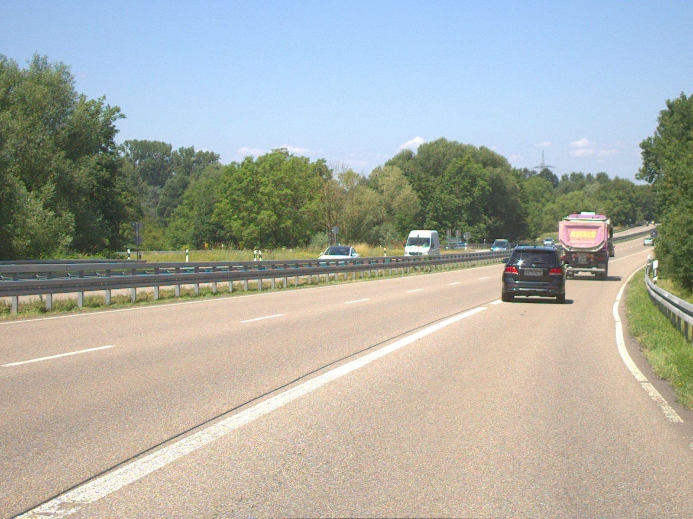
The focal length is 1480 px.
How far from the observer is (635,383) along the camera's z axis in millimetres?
17192

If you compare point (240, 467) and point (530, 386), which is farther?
point (530, 386)

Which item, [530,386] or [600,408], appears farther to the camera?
[530,386]

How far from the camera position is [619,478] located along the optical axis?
986 cm

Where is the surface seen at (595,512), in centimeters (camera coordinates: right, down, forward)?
(145, 146, 860)

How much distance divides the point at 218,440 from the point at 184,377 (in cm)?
521

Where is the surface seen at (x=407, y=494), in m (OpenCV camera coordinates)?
(0.37, 1.41, 8.92)

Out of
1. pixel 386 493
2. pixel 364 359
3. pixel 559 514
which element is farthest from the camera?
pixel 364 359

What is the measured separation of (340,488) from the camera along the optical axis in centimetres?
912

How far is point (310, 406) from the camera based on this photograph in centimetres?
1363

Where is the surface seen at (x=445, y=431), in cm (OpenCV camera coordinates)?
(81, 140, 1216)

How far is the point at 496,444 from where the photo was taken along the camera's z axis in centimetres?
1144

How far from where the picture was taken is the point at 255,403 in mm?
13741

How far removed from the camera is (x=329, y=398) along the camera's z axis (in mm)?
14350

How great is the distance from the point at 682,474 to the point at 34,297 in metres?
25.6

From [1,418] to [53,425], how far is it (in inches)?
23.7

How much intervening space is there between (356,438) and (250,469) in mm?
1826

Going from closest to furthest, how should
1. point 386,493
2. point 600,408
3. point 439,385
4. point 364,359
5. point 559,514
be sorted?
1. point 559,514
2. point 386,493
3. point 600,408
4. point 439,385
5. point 364,359

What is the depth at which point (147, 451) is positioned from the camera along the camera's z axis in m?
10.5

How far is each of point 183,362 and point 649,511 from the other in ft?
33.9

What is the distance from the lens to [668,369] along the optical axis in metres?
18.6

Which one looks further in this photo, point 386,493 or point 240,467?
point 240,467

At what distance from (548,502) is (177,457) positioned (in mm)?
2766
